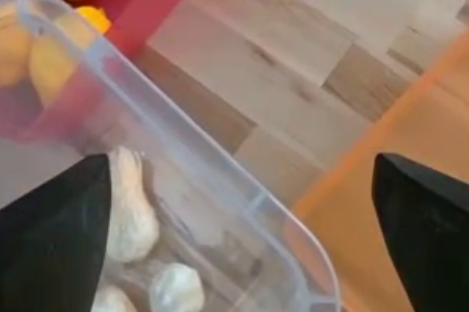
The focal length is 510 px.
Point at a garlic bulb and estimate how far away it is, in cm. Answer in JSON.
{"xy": [174, 286], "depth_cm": 29.3}
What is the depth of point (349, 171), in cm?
32.0
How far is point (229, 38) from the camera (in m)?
0.353
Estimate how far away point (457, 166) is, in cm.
31.2
